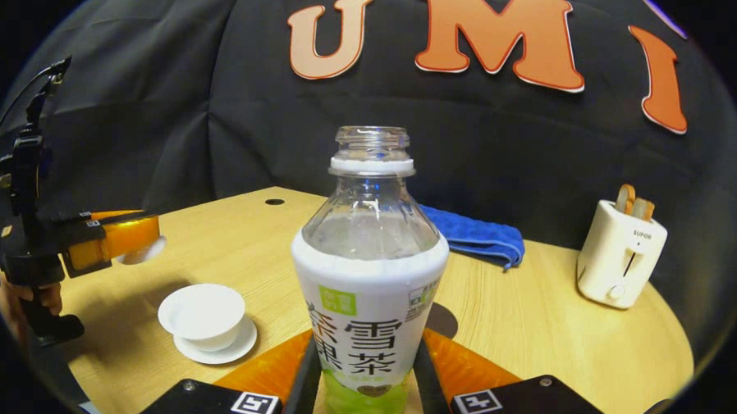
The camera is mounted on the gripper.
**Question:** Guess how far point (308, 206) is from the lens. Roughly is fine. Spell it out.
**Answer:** Twenty-six inches.

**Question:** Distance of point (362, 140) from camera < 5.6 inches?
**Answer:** Yep.

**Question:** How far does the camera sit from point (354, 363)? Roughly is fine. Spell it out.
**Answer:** Three inches.

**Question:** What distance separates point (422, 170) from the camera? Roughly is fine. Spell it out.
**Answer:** Twenty-three inches.

